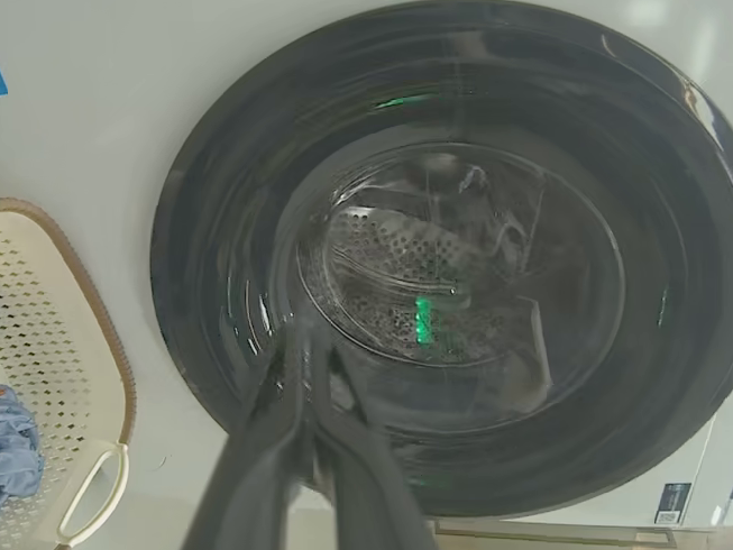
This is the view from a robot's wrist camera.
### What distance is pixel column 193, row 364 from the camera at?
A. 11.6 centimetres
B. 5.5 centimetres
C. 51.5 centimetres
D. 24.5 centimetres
C

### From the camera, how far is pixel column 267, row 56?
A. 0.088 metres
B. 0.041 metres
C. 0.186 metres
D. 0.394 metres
D

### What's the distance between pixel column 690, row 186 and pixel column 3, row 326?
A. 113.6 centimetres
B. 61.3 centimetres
B

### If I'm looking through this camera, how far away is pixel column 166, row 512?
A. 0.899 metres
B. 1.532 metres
A

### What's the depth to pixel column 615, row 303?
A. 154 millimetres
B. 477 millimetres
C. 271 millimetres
B

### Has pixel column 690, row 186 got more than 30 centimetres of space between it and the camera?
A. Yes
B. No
A

